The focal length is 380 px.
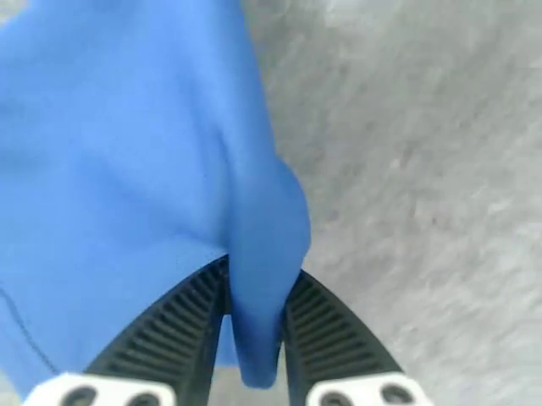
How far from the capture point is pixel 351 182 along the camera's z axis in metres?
0.180

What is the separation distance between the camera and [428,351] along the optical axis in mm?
209

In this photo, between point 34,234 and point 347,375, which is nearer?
point 347,375

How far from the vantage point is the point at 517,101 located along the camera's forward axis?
0.574 feet

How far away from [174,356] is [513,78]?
179 mm

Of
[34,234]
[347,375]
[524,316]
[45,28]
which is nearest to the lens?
[347,375]

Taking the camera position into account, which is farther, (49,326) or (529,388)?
(529,388)

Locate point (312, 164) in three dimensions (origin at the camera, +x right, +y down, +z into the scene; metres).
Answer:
(0.016, -0.018, 0.176)

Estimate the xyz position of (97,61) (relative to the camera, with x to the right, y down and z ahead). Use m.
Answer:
(-0.069, -0.054, 0.145)

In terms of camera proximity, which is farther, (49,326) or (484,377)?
(484,377)

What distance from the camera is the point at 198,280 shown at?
11.4 cm

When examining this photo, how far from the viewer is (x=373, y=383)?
7.5cm

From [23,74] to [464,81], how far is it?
0.183 m

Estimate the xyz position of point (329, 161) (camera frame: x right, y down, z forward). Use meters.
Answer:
(0.023, -0.020, 0.176)

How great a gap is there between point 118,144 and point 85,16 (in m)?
0.047

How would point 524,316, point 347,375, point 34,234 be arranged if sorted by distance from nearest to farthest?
point 347,375
point 34,234
point 524,316

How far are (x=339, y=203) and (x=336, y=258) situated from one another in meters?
0.028

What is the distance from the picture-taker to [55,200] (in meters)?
0.160

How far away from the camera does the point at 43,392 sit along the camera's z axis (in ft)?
0.232

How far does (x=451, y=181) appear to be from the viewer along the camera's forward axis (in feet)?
0.602

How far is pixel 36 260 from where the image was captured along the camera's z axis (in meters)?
0.167

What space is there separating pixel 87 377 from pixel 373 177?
14.2 centimetres
